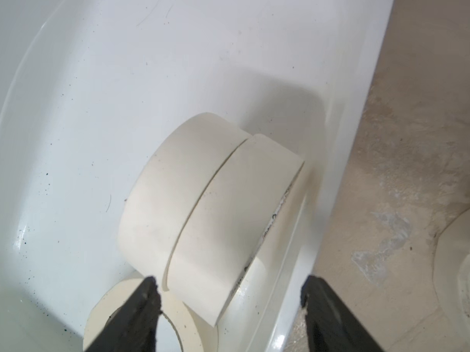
If the end effector travels 14 cm straight along where it's pointed, does it stop short of the flat roll at (195, 340)?
[A] Yes
[B] No
B
Relative to the gripper, how far over to the left or right is the flat roll at (195, 340)?
[A] 3.2 cm left
[B] 3.2 cm right
A
